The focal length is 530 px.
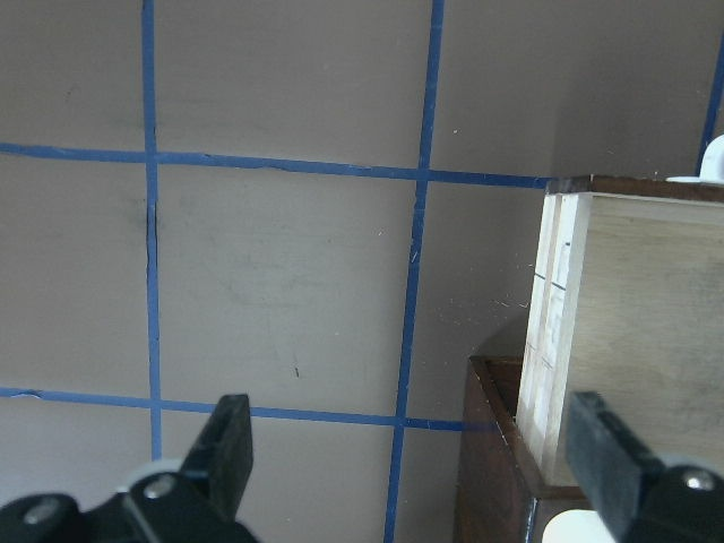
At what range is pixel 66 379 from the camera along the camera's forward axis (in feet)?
1.69

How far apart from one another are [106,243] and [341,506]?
13.48 inches

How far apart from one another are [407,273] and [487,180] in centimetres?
10.8

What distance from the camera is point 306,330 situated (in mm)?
497

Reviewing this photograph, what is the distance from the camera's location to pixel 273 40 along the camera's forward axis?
1.453ft

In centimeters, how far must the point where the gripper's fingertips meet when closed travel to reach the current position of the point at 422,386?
35.6

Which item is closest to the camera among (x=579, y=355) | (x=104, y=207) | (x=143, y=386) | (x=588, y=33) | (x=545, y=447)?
(x=545, y=447)

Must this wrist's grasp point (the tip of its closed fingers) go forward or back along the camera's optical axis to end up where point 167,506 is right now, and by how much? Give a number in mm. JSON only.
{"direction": "back", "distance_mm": 67}

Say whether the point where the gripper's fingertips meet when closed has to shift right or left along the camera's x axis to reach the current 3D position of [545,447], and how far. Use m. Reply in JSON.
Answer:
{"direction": "right", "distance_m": 0.097}

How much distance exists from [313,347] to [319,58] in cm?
25.8

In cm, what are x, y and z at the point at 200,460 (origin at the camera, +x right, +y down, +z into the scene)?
(-3.6, 4.0, 11.0)

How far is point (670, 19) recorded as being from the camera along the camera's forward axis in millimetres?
431

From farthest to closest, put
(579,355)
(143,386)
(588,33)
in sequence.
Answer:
(143,386) → (588,33) → (579,355)

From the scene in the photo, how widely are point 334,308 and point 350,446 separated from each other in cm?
14.2

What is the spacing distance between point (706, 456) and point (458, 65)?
35.1 centimetres

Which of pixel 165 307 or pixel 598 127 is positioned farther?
pixel 165 307

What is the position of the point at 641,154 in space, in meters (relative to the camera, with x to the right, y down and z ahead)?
(0.233, -0.100, 0.454)

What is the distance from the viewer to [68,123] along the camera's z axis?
462mm

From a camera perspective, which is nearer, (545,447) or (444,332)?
(545,447)

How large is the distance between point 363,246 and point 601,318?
0.687 feet

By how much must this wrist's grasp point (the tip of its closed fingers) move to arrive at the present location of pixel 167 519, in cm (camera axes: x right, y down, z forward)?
(-4.5, 0.2, -7.3)

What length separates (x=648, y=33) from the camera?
1.422 ft

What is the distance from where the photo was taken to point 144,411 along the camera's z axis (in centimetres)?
52.0

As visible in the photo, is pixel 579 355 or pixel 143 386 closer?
pixel 579 355

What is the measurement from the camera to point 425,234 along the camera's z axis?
0.47 metres

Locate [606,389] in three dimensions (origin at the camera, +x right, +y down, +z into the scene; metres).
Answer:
(0.163, 0.082, 0.365)

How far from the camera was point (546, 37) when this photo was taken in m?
0.44
